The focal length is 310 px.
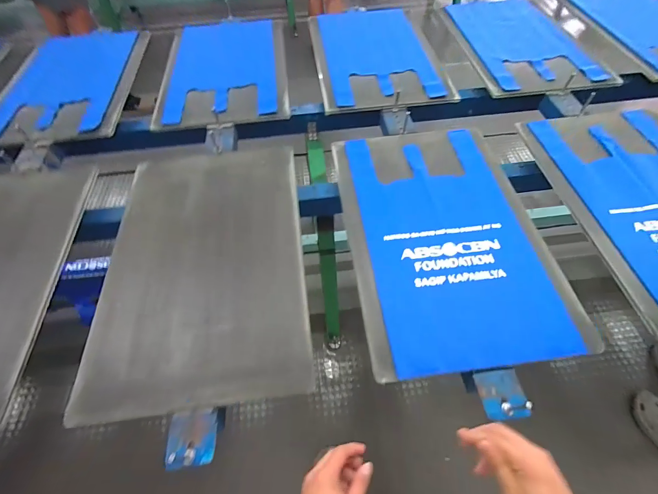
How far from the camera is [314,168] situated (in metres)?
1.00

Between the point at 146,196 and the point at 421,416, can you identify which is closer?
the point at 146,196

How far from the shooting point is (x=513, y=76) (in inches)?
39.61

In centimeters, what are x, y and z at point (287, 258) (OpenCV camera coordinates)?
(-8.5, 2.4, 64.8)

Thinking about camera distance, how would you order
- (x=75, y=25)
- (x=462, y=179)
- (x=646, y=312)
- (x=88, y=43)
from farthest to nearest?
(x=75, y=25) > (x=88, y=43) > (x=462, y=179) > (x=646, y=312)

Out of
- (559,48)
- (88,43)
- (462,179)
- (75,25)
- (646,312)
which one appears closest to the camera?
(646,312)

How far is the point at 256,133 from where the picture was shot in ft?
3.33

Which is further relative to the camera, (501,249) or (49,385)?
(49,385)

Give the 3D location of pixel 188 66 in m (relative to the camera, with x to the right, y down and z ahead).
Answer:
(-0.462, -0.595, 1.035)

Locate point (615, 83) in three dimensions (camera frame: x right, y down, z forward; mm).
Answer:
(872, -497, 961)

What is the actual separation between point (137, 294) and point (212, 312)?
161mm

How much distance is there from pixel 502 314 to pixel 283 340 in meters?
0.41

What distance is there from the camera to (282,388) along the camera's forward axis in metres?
0.53

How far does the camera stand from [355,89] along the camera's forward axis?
0.97 m

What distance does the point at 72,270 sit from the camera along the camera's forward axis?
1227 mm

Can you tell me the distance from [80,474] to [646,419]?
218.2 centimetres

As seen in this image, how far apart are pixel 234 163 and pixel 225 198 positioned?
4.43 inches

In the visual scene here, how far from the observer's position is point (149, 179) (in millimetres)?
726

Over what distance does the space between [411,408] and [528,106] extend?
1134mm

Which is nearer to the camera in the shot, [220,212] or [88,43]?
[220,212]

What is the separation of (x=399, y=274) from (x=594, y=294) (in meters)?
1.33

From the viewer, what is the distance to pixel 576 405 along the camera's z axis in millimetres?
1313

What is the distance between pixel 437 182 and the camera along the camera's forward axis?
0.75 m
